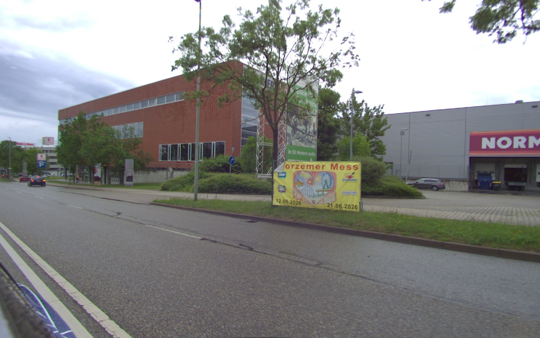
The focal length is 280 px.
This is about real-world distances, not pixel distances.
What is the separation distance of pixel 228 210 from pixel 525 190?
171 ft

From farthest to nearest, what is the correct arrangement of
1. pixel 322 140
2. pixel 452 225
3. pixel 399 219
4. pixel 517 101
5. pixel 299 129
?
pixel 517 101 > pixel 322 140 > pixel 299 129 > pixel 399 219 > pixel 452 225

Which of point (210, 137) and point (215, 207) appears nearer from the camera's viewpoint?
point (215, 207)

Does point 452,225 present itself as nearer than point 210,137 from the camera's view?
Yes

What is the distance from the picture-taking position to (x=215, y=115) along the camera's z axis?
121 feet

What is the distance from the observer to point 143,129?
48000 mm

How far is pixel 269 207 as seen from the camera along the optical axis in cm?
1140

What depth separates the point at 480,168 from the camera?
4690 cm

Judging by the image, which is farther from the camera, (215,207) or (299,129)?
(299,129)

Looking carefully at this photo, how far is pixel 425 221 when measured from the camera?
26.2 ft

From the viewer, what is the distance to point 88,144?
36.0 m

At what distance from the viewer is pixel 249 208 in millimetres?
11682

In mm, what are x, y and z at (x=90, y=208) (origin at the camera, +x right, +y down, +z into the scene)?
(-8600, 1946, 13812)

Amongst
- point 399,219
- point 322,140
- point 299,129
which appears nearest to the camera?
point 399,219

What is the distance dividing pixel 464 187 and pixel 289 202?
125ft

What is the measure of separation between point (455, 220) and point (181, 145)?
1501 inches

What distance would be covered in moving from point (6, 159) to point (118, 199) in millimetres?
75590

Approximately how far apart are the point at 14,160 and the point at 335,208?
89.7m

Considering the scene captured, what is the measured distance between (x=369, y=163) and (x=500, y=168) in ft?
133

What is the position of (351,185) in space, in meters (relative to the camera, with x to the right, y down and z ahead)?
(3.06, 0.61, 10.00)

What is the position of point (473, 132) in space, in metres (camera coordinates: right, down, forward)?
(31.81, -5.24, 43.03)

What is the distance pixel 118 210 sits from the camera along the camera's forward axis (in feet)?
43.4

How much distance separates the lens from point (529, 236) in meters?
5.88
